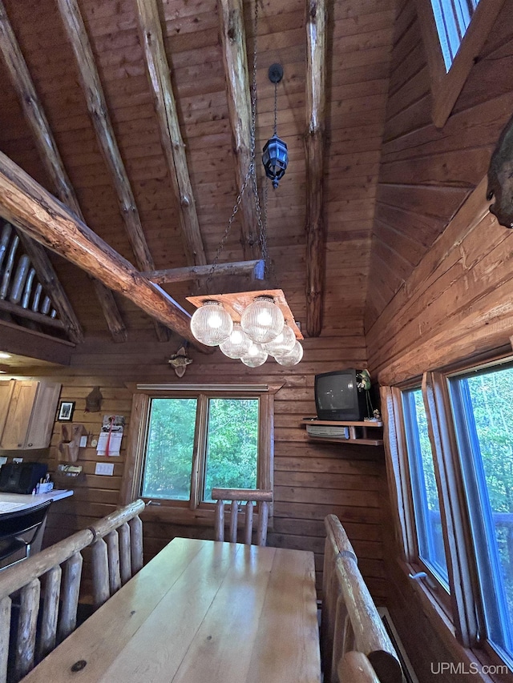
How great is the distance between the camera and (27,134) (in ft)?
8.89

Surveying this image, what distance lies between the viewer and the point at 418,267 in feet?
6.01

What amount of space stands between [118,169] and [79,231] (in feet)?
4.30

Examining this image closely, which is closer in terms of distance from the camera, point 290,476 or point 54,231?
point 54,231

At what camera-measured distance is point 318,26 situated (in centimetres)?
187

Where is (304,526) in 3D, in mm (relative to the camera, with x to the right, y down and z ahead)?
(499, 1938, 3000)

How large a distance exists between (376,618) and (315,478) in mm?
2414

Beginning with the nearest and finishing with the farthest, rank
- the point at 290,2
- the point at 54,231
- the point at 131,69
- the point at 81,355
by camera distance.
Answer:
1. the point at 54,231
2. the point at 290,2
3. the point at 131,69
4. the point at 81,355

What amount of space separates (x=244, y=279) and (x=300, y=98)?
1864 mm

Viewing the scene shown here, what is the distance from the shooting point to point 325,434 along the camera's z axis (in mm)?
2764

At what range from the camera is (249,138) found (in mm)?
2369

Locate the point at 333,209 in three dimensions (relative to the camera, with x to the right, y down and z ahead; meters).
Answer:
(0.71, -1.21, 2.62)

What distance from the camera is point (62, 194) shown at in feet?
9.23

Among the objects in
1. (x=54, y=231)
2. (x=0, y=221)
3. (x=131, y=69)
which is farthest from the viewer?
(x=0, y=221)

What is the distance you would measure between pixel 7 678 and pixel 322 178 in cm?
350

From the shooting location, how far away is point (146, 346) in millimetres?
3889

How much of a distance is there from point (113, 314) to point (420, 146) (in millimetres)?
3493

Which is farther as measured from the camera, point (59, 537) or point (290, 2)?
point (59, 537)

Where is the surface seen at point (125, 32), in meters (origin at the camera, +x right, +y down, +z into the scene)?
(-1.01, -2.38, 2.20)

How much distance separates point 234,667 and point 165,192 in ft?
10.9

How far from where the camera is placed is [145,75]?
2.33 meters

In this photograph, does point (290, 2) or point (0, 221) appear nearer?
point (290, 2)

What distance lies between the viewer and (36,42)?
2289 mm
